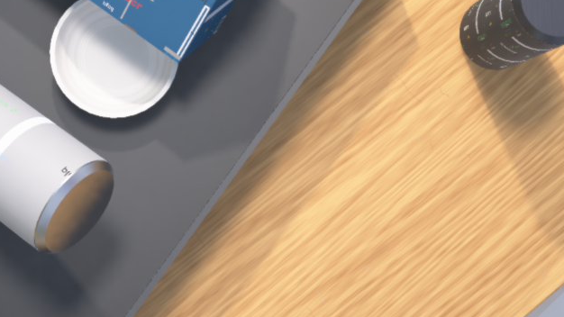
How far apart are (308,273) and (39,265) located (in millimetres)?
191

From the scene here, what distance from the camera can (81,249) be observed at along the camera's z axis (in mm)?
712

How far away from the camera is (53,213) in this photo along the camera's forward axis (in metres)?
0.570

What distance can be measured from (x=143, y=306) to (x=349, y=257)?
15.0 centimetres

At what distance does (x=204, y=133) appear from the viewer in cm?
72.1

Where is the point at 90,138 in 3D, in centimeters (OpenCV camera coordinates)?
(-13.5, -1.4, 71.5)

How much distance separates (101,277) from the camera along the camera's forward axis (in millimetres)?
712

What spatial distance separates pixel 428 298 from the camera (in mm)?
733

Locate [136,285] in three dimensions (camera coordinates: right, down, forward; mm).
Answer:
(-103, 90, 714)

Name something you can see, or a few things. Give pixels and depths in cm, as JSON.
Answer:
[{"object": "can", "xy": [531, 13], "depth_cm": 60.8}, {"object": "bowl", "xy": [107, 63], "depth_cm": 71.4}]

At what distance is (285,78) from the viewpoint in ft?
2.385

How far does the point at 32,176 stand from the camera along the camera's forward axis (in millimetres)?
572

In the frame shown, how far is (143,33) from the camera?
2.145 feet
